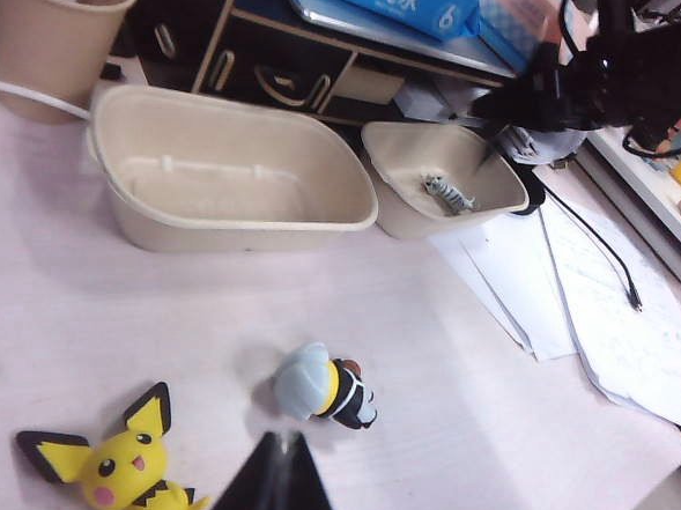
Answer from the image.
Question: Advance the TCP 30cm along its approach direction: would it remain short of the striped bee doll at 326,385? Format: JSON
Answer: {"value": false}

